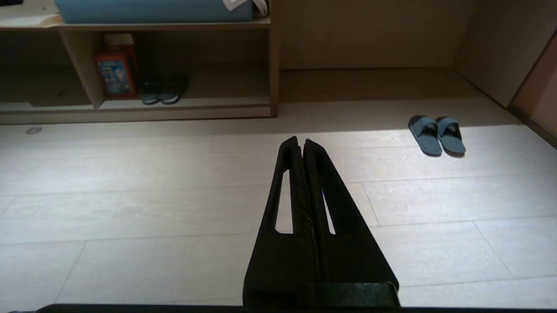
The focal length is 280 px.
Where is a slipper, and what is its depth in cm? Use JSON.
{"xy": [422, 125], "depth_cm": 123.3}
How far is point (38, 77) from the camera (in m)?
1.47
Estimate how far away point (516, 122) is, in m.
1.34
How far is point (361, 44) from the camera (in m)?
1.68
